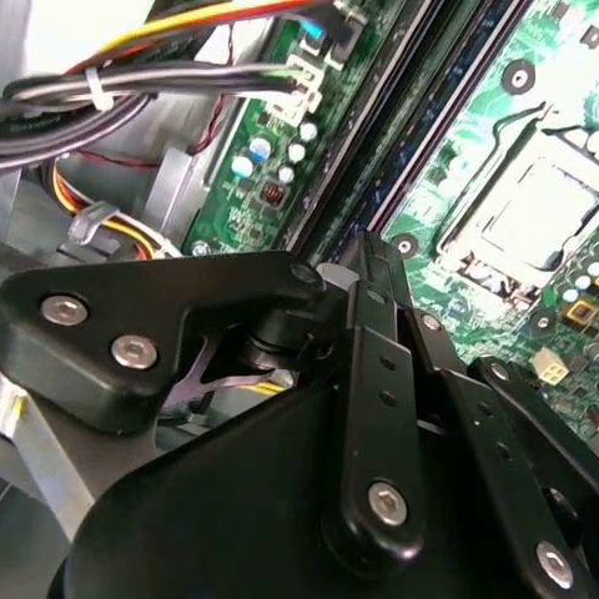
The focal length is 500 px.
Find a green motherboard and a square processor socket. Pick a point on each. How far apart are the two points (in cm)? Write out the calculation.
Green motherboard: at (564, 227), depth ≈ 19.6 cm
Square processor socket: at (550, 194), depth ≈ 18.9 cm
Offset in the image plane ≈ 1.5 cm
Depth offset = 19.6 - 18.9 = 0.7 cm
Total distance = √(offset in the image plane² + depth offset²) = √(1.5² + 0.7²) = 1.7 cm
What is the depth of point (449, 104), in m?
0.169
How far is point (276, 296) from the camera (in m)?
0.104
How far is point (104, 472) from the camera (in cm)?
6.6
